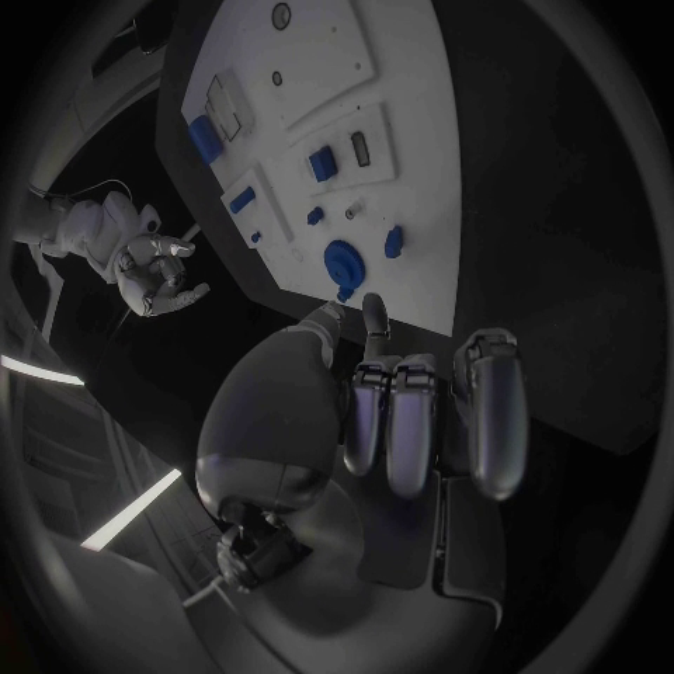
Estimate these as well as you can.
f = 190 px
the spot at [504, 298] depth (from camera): 5.9 inches.
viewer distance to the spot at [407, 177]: 5.2 inches.
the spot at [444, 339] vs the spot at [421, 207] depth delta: 3.9 inches.
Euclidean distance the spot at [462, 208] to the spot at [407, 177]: 2.0 inches.
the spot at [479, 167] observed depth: 3.9 inches.
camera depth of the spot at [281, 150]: 6.9 inches.
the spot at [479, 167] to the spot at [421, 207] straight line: 2.2 inches.
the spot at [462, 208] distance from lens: 5.0 inches.
